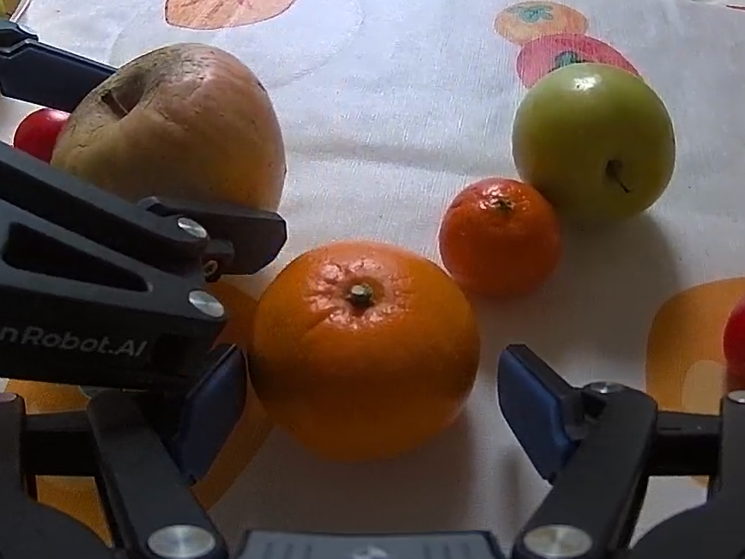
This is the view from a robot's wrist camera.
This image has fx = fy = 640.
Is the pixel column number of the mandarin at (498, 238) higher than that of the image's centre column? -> yes
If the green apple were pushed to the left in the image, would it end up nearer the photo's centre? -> yes
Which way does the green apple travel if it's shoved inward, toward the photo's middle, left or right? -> left
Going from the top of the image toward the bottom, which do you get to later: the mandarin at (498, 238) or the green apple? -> the mandarin
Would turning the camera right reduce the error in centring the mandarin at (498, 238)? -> yes
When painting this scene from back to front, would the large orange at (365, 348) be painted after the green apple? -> yes
